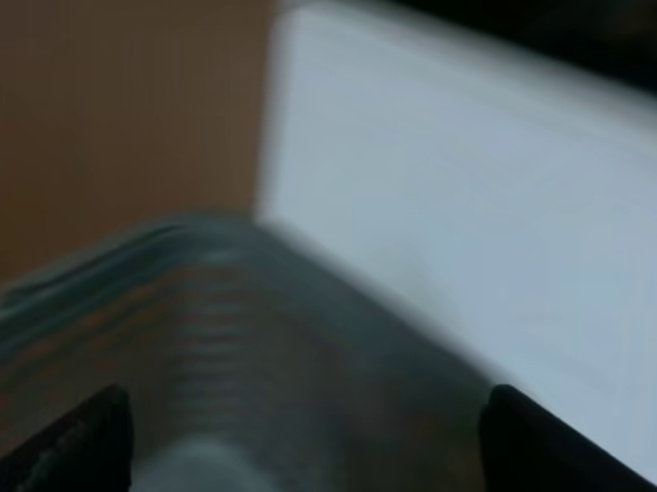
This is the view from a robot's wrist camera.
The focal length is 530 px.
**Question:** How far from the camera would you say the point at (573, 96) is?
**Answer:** About 0.435 m

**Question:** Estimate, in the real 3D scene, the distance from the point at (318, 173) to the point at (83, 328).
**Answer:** About 0.362 m

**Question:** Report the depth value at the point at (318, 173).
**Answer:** About 0.639 m

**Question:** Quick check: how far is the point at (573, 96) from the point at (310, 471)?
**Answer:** About 0.377 m

